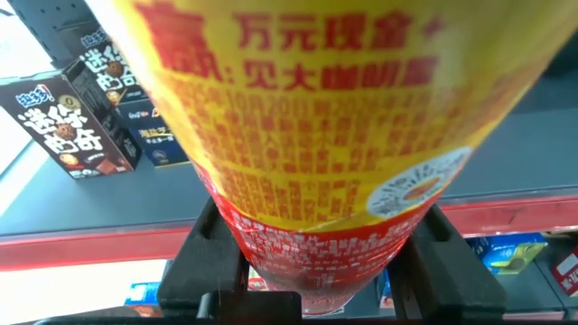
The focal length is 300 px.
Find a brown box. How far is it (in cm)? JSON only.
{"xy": [55, 100], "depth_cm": 31.9}
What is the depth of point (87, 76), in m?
0.34
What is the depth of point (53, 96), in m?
0.32
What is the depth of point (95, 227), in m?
0.35
